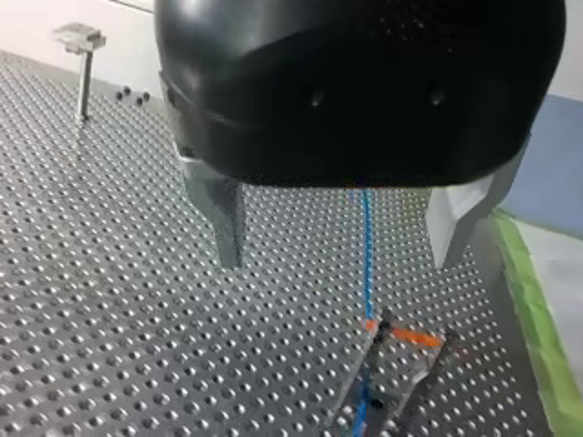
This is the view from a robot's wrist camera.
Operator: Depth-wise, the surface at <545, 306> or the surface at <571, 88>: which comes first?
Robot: The surface at <545, 306>
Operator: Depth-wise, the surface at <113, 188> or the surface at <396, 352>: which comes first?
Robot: The surface at <396, 352>
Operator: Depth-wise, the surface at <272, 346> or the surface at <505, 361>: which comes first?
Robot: The surface at <272, 346>
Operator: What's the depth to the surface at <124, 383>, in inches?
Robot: 14.1 inches
